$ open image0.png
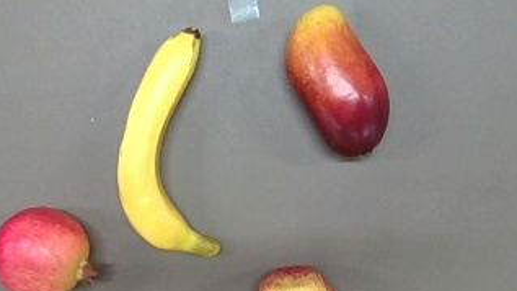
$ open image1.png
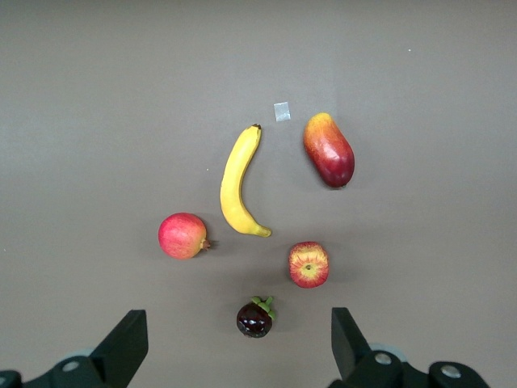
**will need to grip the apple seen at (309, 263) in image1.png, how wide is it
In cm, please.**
6.4 centimetres

